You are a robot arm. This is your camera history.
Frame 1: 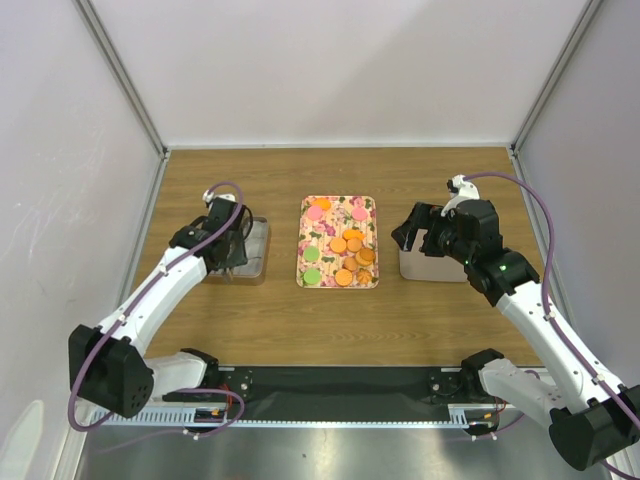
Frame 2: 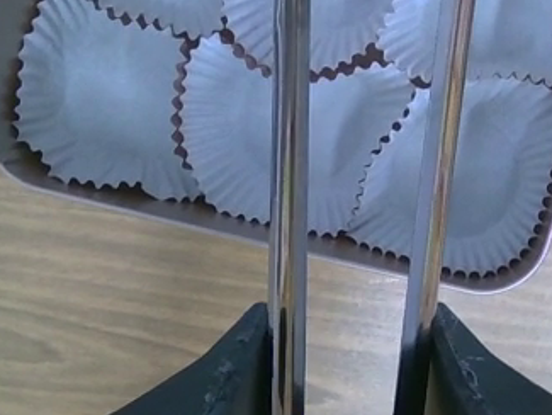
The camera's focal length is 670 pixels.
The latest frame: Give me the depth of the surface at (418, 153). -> 23 centimeters
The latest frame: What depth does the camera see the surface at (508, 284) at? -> 20 centimeters
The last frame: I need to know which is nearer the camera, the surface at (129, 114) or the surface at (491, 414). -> the surface at (491, 414)
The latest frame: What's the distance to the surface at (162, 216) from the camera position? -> 23 centimeters
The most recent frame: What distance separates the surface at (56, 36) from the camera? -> 24 centimeters
